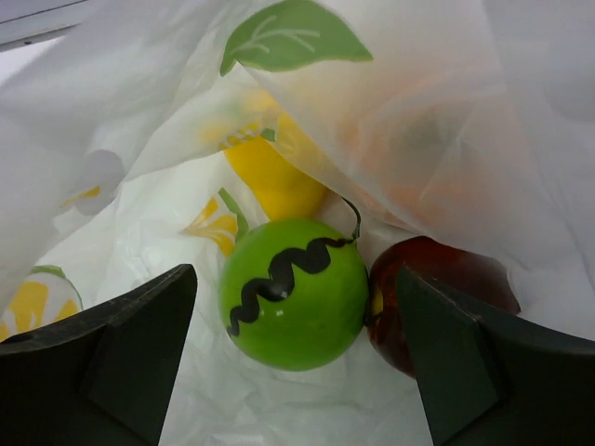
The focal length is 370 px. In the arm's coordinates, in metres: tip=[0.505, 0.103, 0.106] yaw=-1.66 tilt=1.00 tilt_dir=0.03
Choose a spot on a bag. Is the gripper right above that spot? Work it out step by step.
Bag: pixel (434, 115)
Spot straight below the gripper: (301, 272)
Error right in the picture ~ 0.071 m
Error up in the picture ~ 0.093 m
Picture right, in the arm's axes = (cos(yaw), sin(yaw)) = (cos(-1.66), sin(-1.66)) = (-0.089, -0.996)
Picture up, in the arm's axes = (-sin(yaw), cos(yaw)) = (0.996, -0.089)
Move = error right * picture right + error up * picture up = 0.071 * (-0.089, -0.996) + 0.093 * (0.996, -0.089) = (0.086, -0.079) m
New position = tip + move = (0.505, 0.103) + (0.086, -0.079) = (0.591, 0.024) m
Distance to move = sqrt(0.086**2 + (-0.079)**2) = 0.117 m
Lined up (within 0.02 m)? 0.117 >= 0.02, so no
